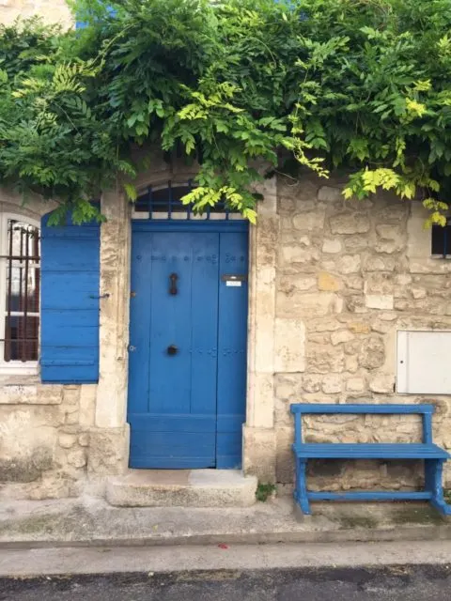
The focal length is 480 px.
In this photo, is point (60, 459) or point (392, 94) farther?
point (60, 459)

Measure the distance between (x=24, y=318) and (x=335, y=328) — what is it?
2668 mm

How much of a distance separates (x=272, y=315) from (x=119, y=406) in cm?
146

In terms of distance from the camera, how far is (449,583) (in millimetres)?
2965

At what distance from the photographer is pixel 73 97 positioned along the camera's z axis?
138 inches

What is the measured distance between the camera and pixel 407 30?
344 centimetres

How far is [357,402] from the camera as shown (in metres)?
4.00

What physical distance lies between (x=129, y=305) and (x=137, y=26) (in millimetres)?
2104

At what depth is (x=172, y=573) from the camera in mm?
3049

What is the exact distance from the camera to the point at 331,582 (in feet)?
9.73

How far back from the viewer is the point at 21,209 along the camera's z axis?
160 inches

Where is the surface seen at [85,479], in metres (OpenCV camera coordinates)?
(-1.14, 1.46, 3.94)

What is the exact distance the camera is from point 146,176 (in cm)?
401

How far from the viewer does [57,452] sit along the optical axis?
155 inches

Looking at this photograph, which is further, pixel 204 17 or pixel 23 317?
pixel 23 317

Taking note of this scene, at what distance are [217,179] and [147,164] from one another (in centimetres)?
67

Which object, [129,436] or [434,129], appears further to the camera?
[129,436]

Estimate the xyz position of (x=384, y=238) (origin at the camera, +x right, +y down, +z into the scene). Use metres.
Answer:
(1.33, -0.51, 4.03)

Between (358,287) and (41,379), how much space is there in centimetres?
272

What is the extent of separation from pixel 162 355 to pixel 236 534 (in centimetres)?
155

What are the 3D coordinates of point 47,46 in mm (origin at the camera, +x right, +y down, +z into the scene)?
(-1441, -2057, 3916)
